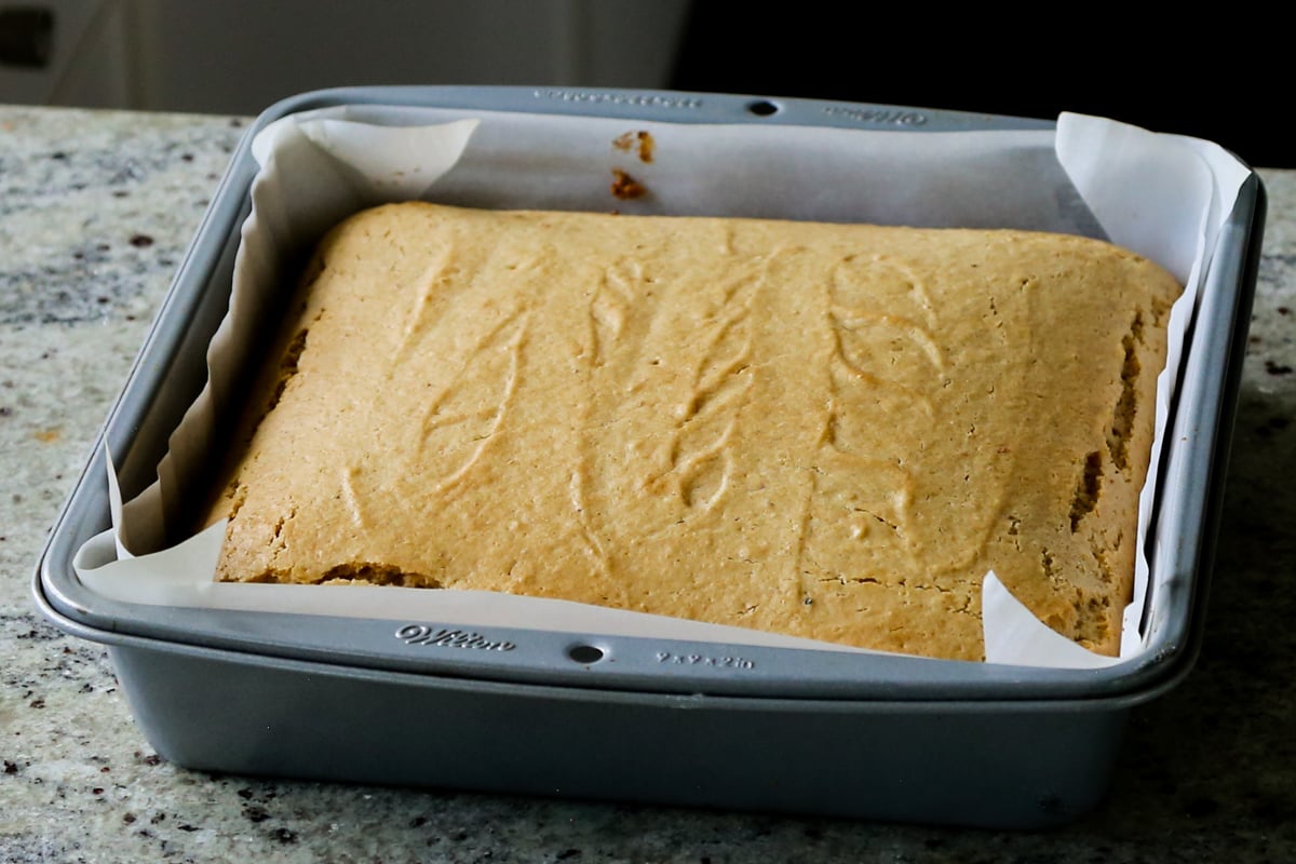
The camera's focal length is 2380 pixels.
nearest to cam (the white parchment paper liner at pixel x=683, y=179|the baking pan at pixel x=615, y=676): The baking pan
the golden brown cake at pixel x=709, y=423 / the baking pan at pixel x=615, y=676 larger: The baking pan
